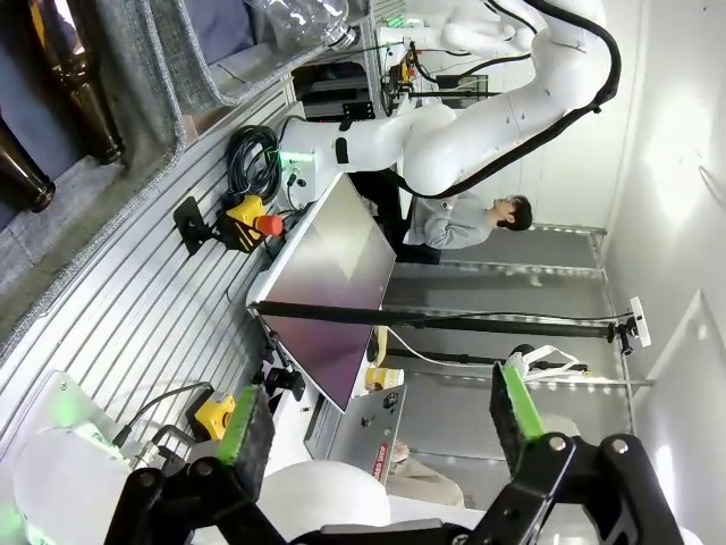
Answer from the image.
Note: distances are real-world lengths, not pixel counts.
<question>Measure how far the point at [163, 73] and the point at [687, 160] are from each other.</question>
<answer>284.0 cm</answer>
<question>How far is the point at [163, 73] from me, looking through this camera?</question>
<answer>26.1 cm</answer>
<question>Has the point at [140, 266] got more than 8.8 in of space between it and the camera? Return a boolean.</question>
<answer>True</answer>
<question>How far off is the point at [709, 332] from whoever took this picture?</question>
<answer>173.0 cm</answer>
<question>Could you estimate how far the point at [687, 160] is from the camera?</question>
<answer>194.6 cm</answer>
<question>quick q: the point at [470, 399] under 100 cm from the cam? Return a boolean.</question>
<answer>False</answer>
